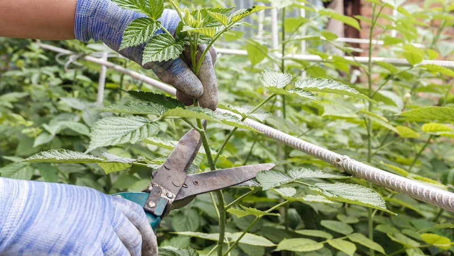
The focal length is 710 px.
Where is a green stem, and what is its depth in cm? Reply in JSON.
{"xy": [236, 128], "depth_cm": 60.1}
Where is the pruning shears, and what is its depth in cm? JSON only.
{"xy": [184, 183], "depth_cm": 61.0}
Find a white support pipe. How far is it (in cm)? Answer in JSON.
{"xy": [102, 79], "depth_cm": 117.8}
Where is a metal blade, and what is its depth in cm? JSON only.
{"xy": [218, 179], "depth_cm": 61.3}
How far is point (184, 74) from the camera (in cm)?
60.6
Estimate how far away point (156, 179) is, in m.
0.600
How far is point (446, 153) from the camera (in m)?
1.134
